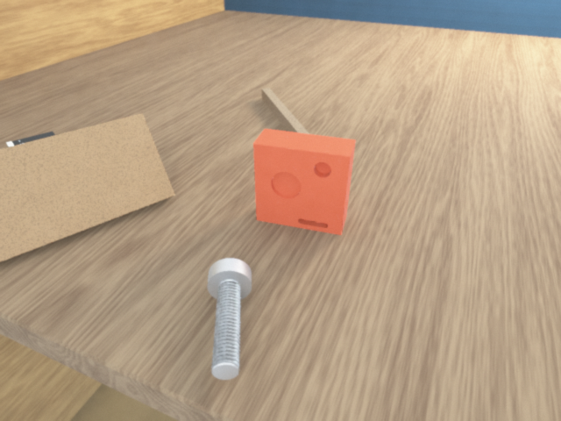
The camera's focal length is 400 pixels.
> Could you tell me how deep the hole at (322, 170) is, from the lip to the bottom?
0.007 m.
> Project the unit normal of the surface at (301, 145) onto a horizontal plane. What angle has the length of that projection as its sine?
1 degree.
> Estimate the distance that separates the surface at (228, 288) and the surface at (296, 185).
0.112 m.
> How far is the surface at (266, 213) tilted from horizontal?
90 degrees.
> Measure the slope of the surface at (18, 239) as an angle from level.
58 degrees.
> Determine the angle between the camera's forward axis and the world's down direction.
55 degrees.
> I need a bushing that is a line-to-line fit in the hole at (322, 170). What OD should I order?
0.014 m.
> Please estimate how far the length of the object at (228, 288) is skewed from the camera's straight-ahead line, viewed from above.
4 degrees.
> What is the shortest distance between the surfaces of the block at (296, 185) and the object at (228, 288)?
0.079 m.
